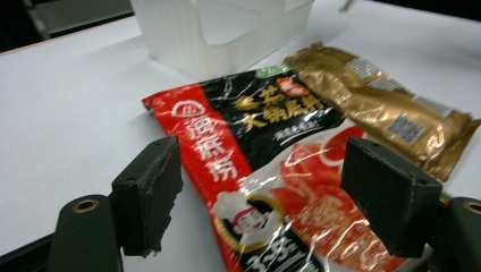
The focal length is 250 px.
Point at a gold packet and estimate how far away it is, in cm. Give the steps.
Pixel: (387, 108)
Edges: (296, 52), (462, 151)
Apparent span = sqrt((462 - 296)**2 + (151 - 52)**2) = 193 px
True span ~ 18.3 cm
Depth = focal length * true span / apparent span = 250 * 18.3 / 193 = 23.7 cm
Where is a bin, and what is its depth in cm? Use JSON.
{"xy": [219, 30], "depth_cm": 32.8}
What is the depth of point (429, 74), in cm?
31.7
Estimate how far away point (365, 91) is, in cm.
23.5
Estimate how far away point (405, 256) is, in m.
0.069
